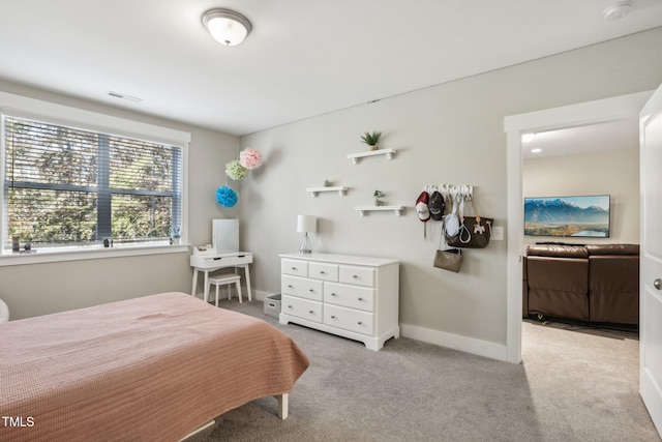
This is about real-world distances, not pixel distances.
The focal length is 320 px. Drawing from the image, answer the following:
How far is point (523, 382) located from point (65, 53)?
431cm

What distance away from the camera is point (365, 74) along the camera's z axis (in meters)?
2.89

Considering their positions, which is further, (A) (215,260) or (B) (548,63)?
(A) (215,260)

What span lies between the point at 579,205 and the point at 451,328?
180 inches

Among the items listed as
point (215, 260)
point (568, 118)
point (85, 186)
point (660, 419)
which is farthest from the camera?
point (215, 260)

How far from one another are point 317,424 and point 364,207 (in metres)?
2.15

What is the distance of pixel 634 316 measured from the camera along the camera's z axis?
3.40 metres

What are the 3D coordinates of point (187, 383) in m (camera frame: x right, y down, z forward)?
(-0.68, 0.77, 1.52)

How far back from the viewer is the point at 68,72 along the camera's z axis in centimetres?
284

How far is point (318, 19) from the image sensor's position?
6.92 ft

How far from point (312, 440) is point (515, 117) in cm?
281

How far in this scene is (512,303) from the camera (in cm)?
271

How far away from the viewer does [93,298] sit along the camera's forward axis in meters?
3.51

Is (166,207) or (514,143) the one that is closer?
(514,143)

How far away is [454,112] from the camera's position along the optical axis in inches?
119

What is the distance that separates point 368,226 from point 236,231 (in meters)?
2.23

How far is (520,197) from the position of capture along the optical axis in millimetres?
2678

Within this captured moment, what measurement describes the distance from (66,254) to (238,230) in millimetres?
2066

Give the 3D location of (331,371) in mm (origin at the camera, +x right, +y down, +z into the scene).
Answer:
(4, 1204, 2578)

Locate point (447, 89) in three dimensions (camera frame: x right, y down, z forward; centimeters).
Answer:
(111, -125, 306)

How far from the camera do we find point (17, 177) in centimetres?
310

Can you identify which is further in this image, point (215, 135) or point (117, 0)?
point (215, 135)

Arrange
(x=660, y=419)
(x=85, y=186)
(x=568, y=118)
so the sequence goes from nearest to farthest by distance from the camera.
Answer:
(x=660, y=419), (x=568, y=118), (x=85, y=186)
